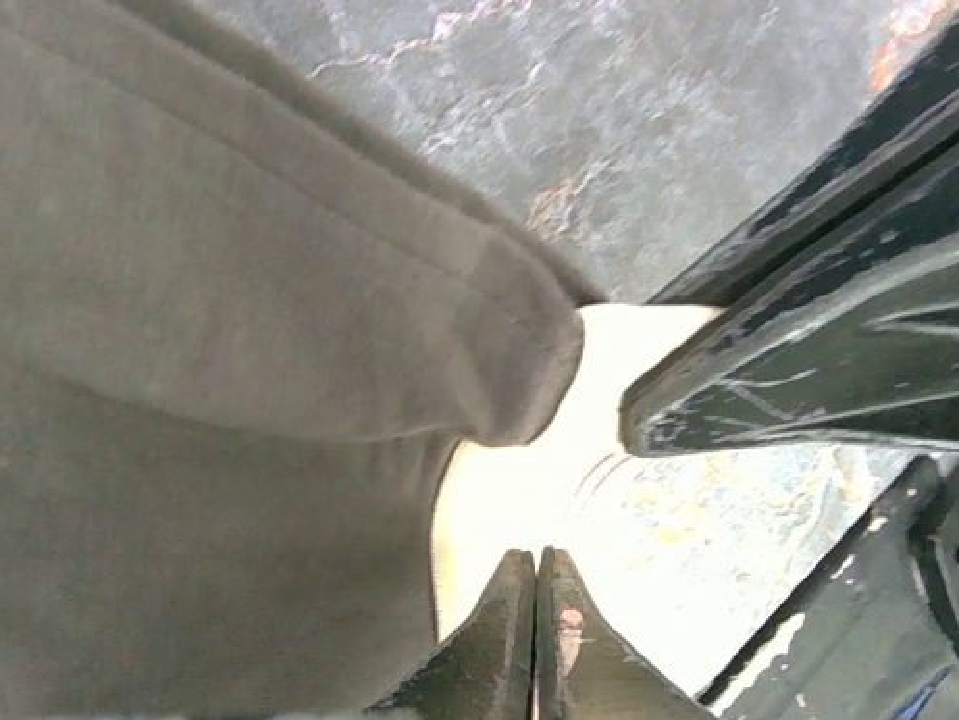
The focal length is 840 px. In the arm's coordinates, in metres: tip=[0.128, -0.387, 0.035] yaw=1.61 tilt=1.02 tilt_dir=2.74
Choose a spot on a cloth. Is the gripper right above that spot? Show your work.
Cloth: at (129, 322)
Going straight down, the gripper lands at: (459, 554)
Offset right in the image ≈ -0.062 m
Offset up in the image ≈ 0.042 m
Image right, in the arm's axes = (cos(yaw), sin(yaw)) = (cos(1.61), sin(1.61)) = (-0.039, 0.999)
Image up, in the arm's axes = (-sin(yaw), cos(yaw)) = (-0.999, -0.039)
Move = offset right * image right + offset up * image up = -0.062 * (-0.039, 0.999) + 0.042 * (-0.999, -0.039) = (-0.040, -0.064) m
Target = tip + move = (0.128, -0.387) + (-0.040, -0.064) = (0.088, -0.451) m
Length of the move = sqrt((-0.040)^2 + (-0.064)^2) = 0.075 m
Lined up (within 0.02 m)? 0.075 >= 0.02, so no
